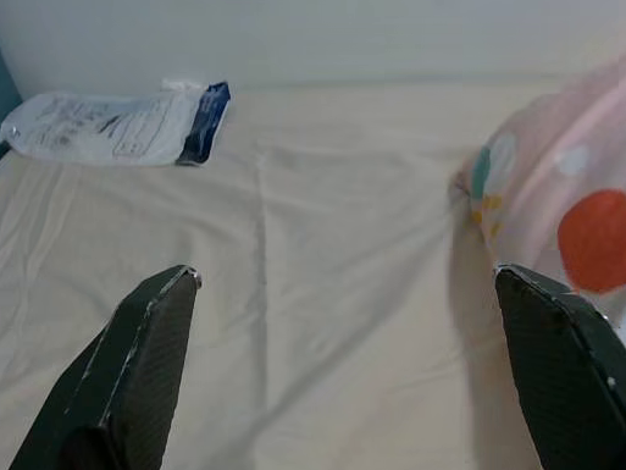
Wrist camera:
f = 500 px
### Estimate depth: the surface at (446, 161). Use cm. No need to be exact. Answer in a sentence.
The estimated depth of the surface at (446, 161) from the camera is 60 centimeters.

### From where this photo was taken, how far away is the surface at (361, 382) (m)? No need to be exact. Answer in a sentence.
The surface at (361, 382) appears at a camera distance of 0.37 meters.

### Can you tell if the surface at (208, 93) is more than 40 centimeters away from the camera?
yes

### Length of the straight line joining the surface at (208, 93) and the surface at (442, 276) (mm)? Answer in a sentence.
The distance from the surface at (208, 93) to the surface at (442, 276) is 492 millimeters.

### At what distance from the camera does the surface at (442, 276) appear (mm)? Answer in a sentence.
Measured from the camera, the surface at (442, 276) is 440 millimeters away.

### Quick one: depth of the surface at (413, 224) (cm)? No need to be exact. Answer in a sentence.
Looking through the camera, the surface at (413, 224) is about 51 centimeters away.

